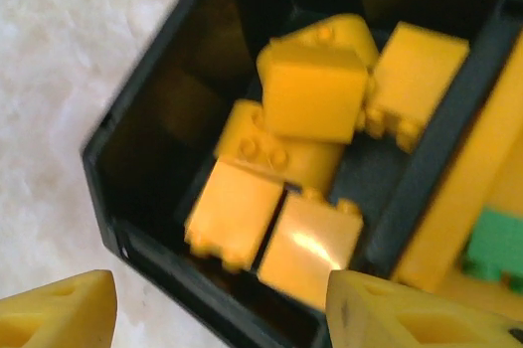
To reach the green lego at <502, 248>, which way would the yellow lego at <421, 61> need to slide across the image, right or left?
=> Right.
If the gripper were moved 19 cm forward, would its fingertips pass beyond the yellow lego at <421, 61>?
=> Yes.
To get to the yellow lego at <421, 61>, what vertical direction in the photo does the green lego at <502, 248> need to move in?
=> Up.
